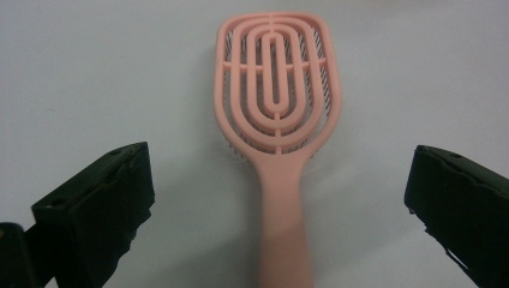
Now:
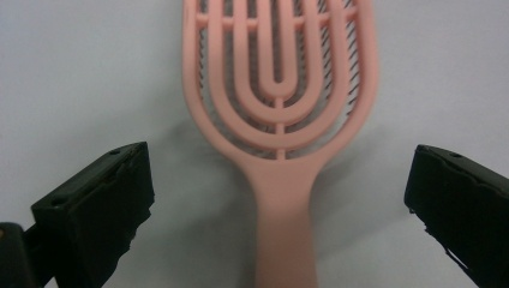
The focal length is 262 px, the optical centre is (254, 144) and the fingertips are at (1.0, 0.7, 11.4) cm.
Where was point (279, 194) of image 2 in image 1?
[277, 179]
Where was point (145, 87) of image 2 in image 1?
[183, 114]
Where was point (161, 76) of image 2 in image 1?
[196, 104]
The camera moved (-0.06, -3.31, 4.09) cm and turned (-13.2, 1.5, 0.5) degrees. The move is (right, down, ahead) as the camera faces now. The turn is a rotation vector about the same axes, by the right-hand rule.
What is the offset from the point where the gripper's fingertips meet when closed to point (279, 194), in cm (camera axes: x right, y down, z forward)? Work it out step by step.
Same point in image 1: (277, 179)
Lens distortion: small
Without the rotation = (277, 179) rotated by (13.2, -1.5, -0.5) degrees = (270, 118)
Disparity in y = 118 - 194 = -76 px
Pixels from centre = 118 - 144 = -26 px
Depth = (focal length * move down - pixels from centre * move ahead) / disparity = (262 * (-3.31) - (-26) * 4.09) / (-76) = (-867.22 - (-106.34)) / (-76) = -760.88 / (-76) = 10.0 cm
Right of the camera = (x - centre x) * depth / focal length = (279 - 254) * 10.0 / 262 = 1.0 cm
Down from the camera = (y - centre y) * depth / focal length = (194 - 144) * 10.0 / 262 = 1.9 cm
Offset = (right, down, depth) - fingertips = (1.0, 1.9, 10.0) - (1.0, 0.7, 11.4) = (0.0, 1.2, -1.4) cm
Between the fingers? yes
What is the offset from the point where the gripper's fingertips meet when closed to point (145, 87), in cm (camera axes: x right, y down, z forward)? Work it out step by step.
Same point in image 1: (183, 114)
Lens distortion: small
Without the rotation = (183, 114) rotated by (13.2, -1.5, -0.5) degrees = (171, 50)
Disparity in y = 50 - 87 = -37 px
Pixels from centre = 50 - 144 = -94 px
Depth = (focal length * move down - pixels from centre * move ahead) / disparity = (262 * (-3.31) - (-94) * 4.09) / (-37) = (-867.22 - (-384.46)) / (-37) = -482.76 / (-37) = 13.0 cm
Right of the camera = (x - centre x) * depth / focal length = (145 - 254) * 13.0 / 262 = -5.4 cm
Down from the camera = (y - centre y) * depth / focal length = (87 - 144) * 13.0 / 262 = -2.8 cm
Offset = (right, down, depth) - fingertips = (-5.4, -2.8, 13.0) - (1.0, 0.7, 11.4) = (-6.4, -3.5, 1.6) cm
Between the fingers? no
